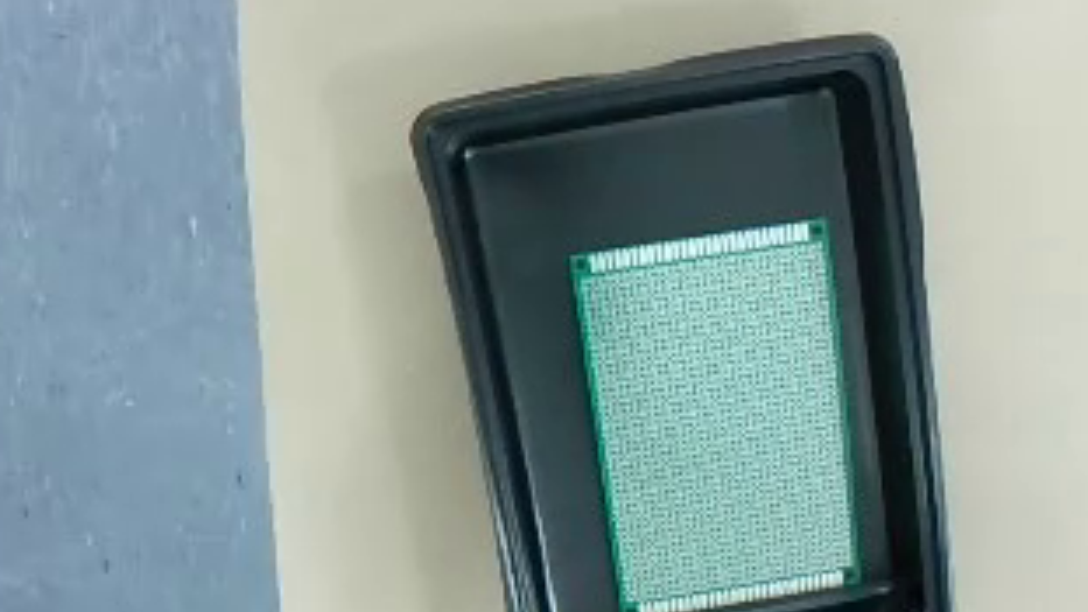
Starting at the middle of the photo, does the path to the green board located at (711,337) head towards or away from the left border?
away from

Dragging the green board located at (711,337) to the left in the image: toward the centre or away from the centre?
toward the centre

